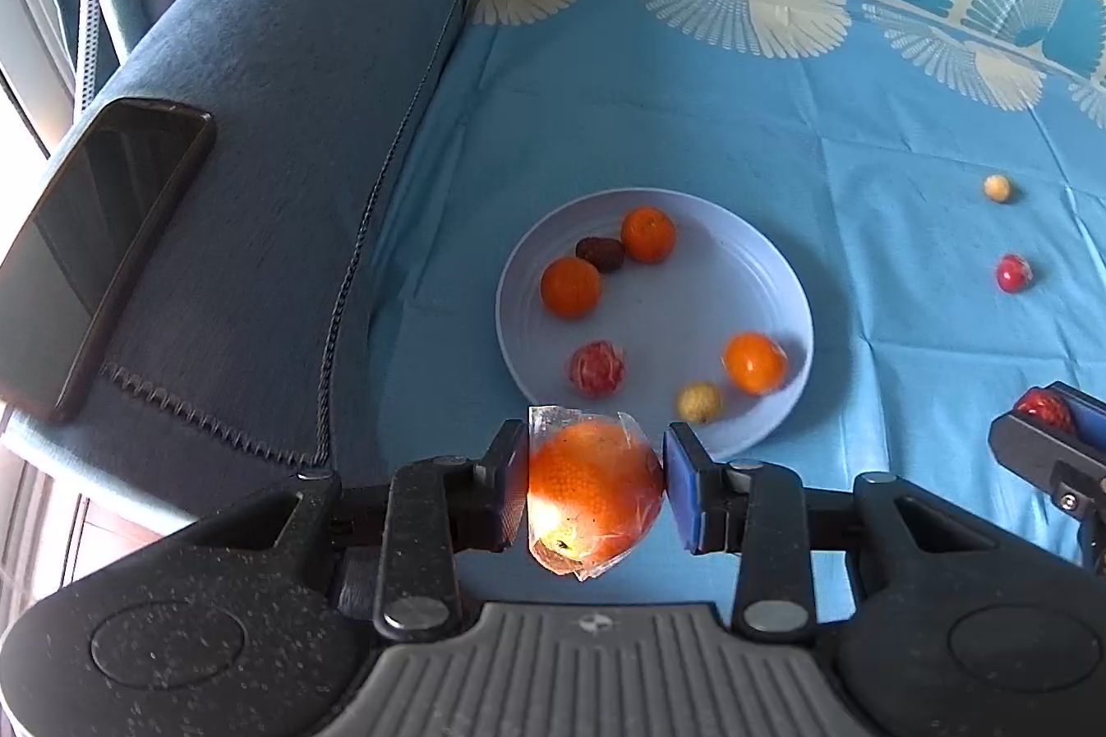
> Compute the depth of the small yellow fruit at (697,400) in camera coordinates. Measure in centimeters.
I'd say 34.3 centimeters.
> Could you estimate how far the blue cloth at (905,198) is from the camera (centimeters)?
It's roughly 49.0 centimeters from the lens.
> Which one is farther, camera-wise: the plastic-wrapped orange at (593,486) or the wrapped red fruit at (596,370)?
The wrapped red fruit is the more distant one.
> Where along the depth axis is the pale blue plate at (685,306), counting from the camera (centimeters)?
Approximately 40.1 centimeters.
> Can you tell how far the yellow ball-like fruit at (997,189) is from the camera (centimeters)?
49.1 centimeters from the camera.
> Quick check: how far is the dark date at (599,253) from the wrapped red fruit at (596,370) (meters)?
approx 0.091 meters
